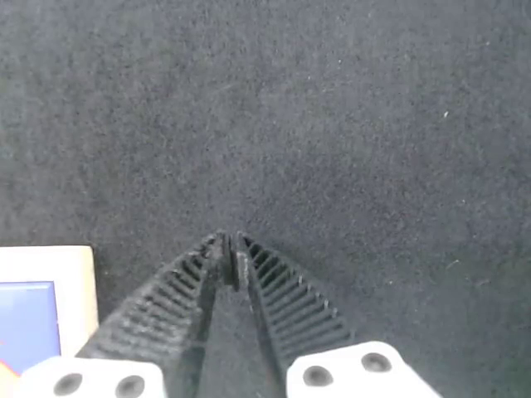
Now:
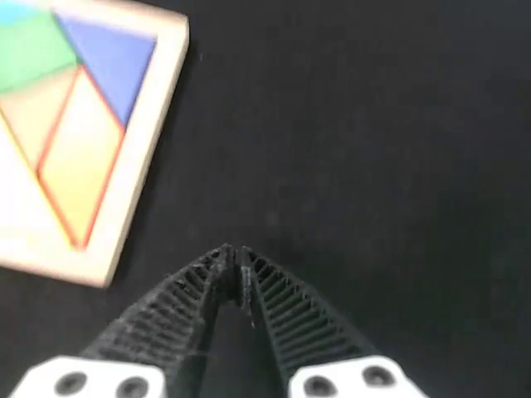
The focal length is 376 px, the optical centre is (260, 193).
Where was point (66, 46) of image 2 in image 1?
out of view
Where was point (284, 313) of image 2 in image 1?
on the gripper
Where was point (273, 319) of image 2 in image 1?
on the gripper
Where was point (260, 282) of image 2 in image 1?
on the gripper
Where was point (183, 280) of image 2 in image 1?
on the gripper
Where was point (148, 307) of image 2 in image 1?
on the gripper
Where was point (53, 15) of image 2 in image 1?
out of view
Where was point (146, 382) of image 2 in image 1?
on the gripper
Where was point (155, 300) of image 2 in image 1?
on the gripper
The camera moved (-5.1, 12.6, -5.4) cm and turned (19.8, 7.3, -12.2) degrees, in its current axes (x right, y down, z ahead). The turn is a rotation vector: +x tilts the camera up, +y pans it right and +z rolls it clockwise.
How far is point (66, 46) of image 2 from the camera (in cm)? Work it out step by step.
Same point in image 1: out of view, so can't triangulate
Depth by eye ≈ 16.0 cm
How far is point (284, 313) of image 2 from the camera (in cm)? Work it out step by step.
Same point in image 1: it moves with the camera, so can't triangulate
Depth by eye ≈ 9.5 cm
